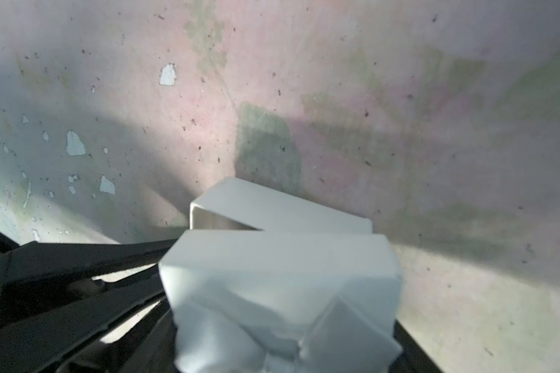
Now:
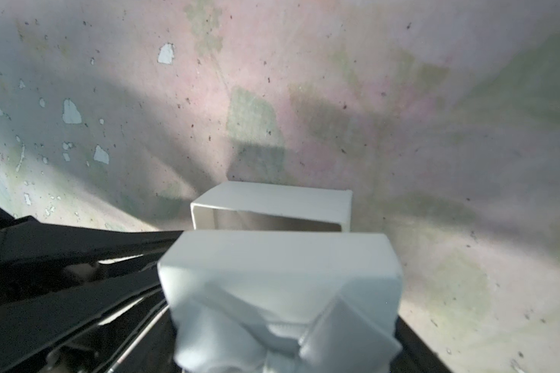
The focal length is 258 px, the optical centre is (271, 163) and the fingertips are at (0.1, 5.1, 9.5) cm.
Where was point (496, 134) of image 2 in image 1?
[550, 131]
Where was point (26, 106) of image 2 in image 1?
[30, 140]
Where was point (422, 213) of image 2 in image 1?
[465, 226]
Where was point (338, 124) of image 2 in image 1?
[360, 133]
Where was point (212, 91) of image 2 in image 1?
[218, 109]
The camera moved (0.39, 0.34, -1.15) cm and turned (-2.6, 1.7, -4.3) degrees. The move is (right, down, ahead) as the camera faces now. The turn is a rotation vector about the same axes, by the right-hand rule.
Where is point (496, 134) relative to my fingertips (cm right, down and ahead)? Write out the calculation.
Match in image 1: (550, 131)
Lens distortion: small
With the camera's turn undone = (550, 131) rotated by (2.6, -1.7, 4.3) degrees = (537, 140)
Parallax in x = 537 - 496 = 41 px
Pixels from centre = 537 - 271 = 266 px
Depth = (focal length × move right - pixels from centre × move ahead) / parallax = (258 × 0.39 - 266 × (-1.15)) / 41 = (100.62 - (-305.9)) / 41 = 406.52 / 41 = 9.9 cm
Right of the camera = (x - centre x) × depth / focal length = (496 - 271) × 9.9 / 258 = 8.6 cm
Down from the camera = (y - centre y) × depth / focal length = (134 - 163) × 9.9 / 258 = -1.1 cm
Offset = (right, down, depth) - fingertips = (8.6, -1.1, 9.9) - (0.1, 5.1, 9.5) = (8.5, -6.2, 0.4) cm
Between the fingers? no
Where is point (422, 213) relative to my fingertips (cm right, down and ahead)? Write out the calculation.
Match in image 1: (465, 226)
Lens distortion: small
With the camera's turn undone = (465, 226) rotated by (2.6, -1.7, 4.3) degrees = (447, 226)
Parallax in x = 447 - 422 = 25 px
Pixels from centre = 447 - 271 = 176 px
Depth = (focal length × move right - pixels from centre × move ahead) / parallax = (258 × 0.39 - 176 × (-1.15)) / 25 = (100.62 - (-202.4)) / 25 = 303.02 / 25 = 12.1 cm
Right of the camera = (x - centre x) × depth / focal length = (422 - 271) × 12.1 / 258 = 7.1 cm
Down from the camera = (y - centre y) × depth / focal length = (213 - 163) × 12.1 / 258 = 2.3 cm
Offset = (right, down, depth) - fingertips = (7.1, 2.3, 12.1) - (0.1, 5.1, 9.5) = (7.0, -2.8, 2.6) cm
Between the fingers? no
